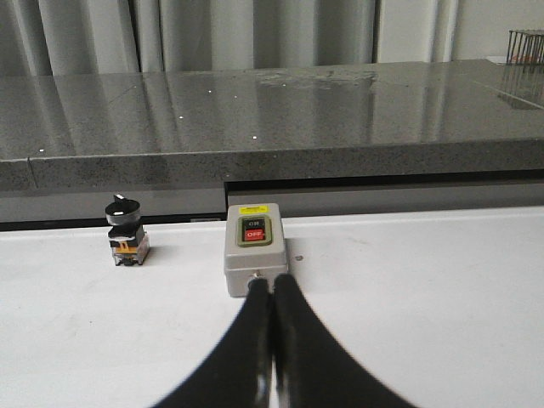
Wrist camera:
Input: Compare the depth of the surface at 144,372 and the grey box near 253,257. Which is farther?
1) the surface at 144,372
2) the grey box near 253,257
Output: 2) the grey box near 253,257
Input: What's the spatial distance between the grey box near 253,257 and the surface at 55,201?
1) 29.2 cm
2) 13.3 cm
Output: 1) 29.2 cm
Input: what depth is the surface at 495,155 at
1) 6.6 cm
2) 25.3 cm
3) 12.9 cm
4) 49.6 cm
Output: 4) 49.6 cm
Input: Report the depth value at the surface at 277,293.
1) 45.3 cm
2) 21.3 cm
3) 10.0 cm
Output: 3) 10.0 cm
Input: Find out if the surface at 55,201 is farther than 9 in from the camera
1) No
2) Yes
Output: 2) Yes
